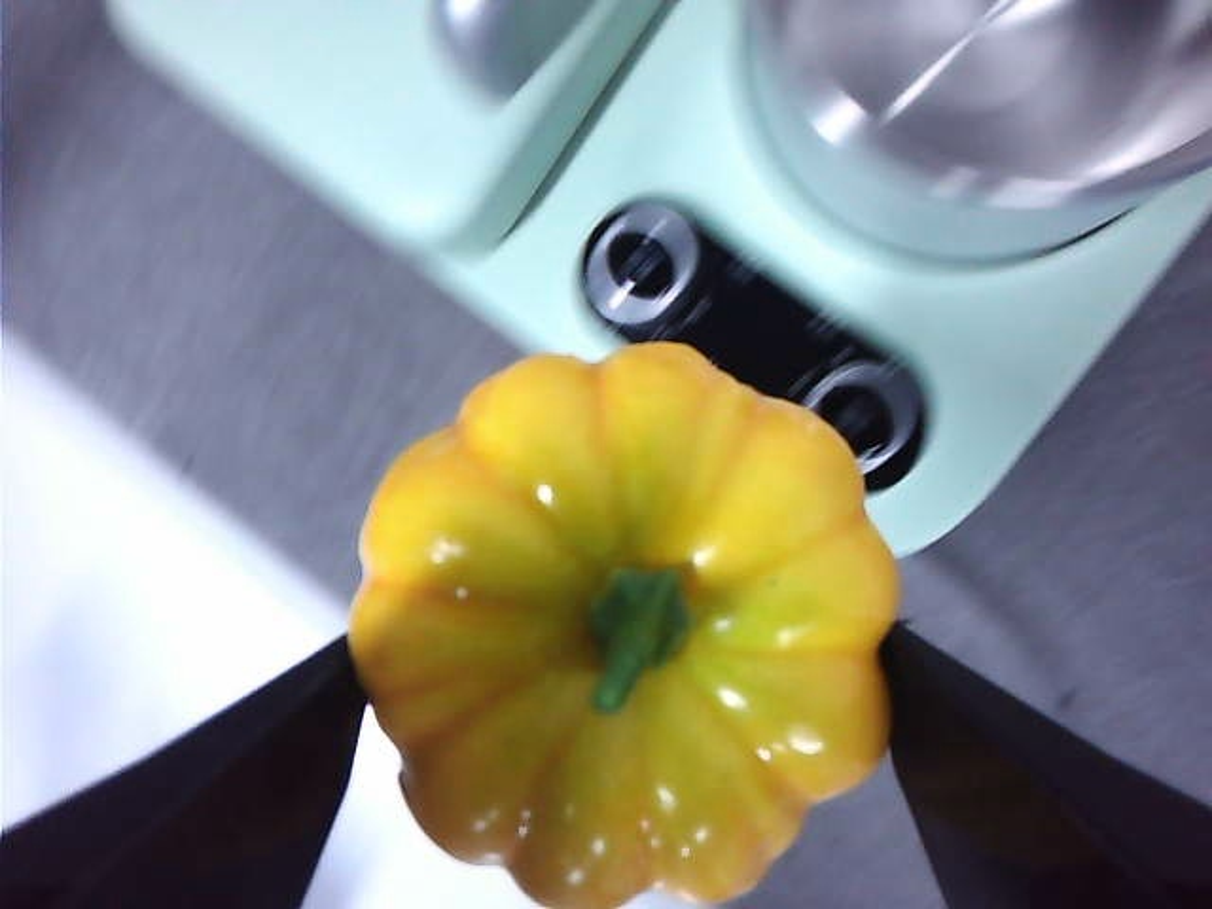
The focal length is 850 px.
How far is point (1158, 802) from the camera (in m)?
0.08
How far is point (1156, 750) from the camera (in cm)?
32.8
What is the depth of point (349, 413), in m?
0.38
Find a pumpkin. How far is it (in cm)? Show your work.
Pixel: (623, 616)
Edge pixels: (350, 643), (895, 608)
Size in pixels = √((895 − 350)² + (643 − 608)²) = 546 px
Real size ≈ 6.8 cm
Distance = focal length × real size / size in pixels = 850 × 6.8 / 546 = 10.6 cm
